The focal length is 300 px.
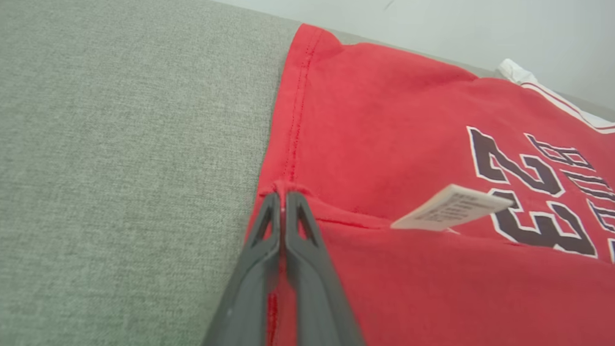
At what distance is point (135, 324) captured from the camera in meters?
0.10

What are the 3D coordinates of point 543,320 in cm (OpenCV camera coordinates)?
(11.8, 7.4, 14.9)

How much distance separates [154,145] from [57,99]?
6.1cm

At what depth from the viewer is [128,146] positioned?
0.461 feet

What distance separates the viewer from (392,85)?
0.791 ft

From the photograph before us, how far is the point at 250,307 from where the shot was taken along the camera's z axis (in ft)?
0.20

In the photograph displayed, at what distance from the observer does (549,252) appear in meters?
0.17

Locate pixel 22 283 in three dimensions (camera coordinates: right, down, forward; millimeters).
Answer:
(-103, 40, 93)

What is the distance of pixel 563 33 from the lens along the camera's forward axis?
0.55 meters

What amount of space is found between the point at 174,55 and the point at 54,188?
0.402 feet

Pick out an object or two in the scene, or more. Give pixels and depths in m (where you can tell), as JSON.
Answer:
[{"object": "red garment", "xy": [407, 145], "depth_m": 0.207}, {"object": "white label", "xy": [450, 206]}]

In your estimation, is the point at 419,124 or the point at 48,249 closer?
the point at 48,249

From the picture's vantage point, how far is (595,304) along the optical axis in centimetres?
16.7

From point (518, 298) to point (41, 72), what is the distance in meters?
0.28

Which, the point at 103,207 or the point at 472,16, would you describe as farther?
the point at 472,16

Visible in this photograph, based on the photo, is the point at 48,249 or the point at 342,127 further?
the point at 342,127

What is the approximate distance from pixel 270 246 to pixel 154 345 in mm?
63

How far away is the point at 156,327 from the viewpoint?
0.325 ft
